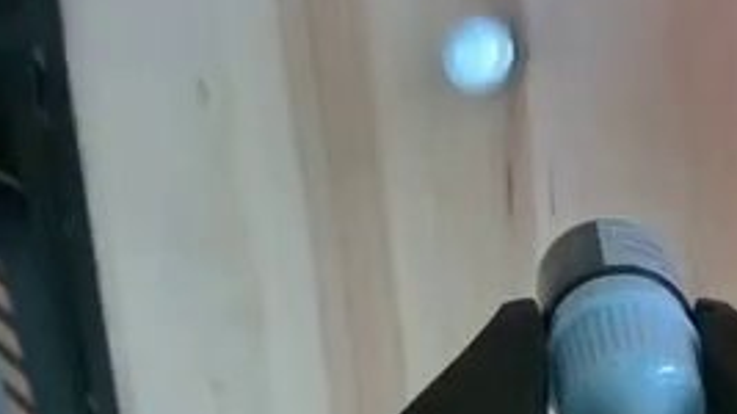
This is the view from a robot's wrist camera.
Estimate the distance between the camera and the pale-capped bottle at (622,371).
A: 0.046 meters B: 0.012 meters C: 0.090 meters D: 0.023 meters
Answer: C: 0.090 meters
From where the camera is, is point (633,299) the more distant one compared to point (271,357)?
A: Yes B: No
Answer: B: No
How far away does point (699,183) sit from the point where this was shot?
A: 0.144 meters B: 0.697 meters C: 0.244 meters D: 0.412 meters
Answer: C: 0.244 meters
Which one is less deep in the scene, point (219,178) or point (553,379)?
A: point (553,379) B: point (219,178)
Answer: A: point (553,379)
What's the camera's distance to point (155,349)?
A: 0.300 meters B: 0.137 meters
Answer: A: 0.300 meters
How far away does point (362,20) sit from the point where this was shot?
A: 0.128 meters B: 0.264 meters
Answer: B: 0.264 meters
